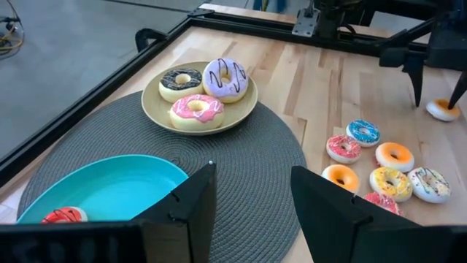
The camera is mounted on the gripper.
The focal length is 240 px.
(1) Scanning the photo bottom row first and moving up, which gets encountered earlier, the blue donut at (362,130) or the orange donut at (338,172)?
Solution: The orange donut.
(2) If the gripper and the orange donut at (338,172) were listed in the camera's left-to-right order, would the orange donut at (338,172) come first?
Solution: No.
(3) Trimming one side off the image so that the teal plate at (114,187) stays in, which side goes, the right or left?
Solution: Right.
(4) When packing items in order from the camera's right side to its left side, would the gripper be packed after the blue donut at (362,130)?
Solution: Yes.
